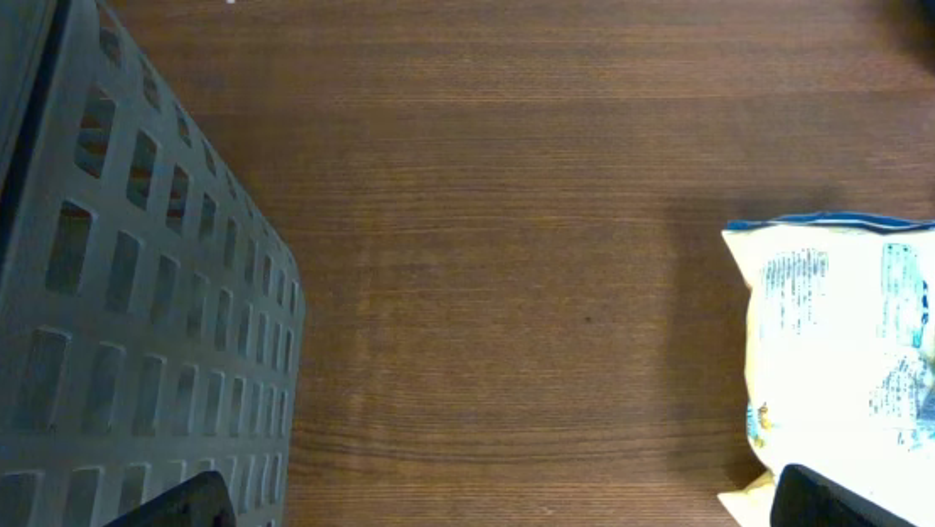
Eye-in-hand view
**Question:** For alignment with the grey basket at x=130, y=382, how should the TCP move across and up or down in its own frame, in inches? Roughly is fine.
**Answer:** The alignment correction needed for the grey basket at x=130, y=382 in the gripper frame is 5 in left and 1 in down.

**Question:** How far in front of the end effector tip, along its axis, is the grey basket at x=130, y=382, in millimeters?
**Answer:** To be level with the grey basket at x=130, y=382, the gripper must still advance 73 mm.

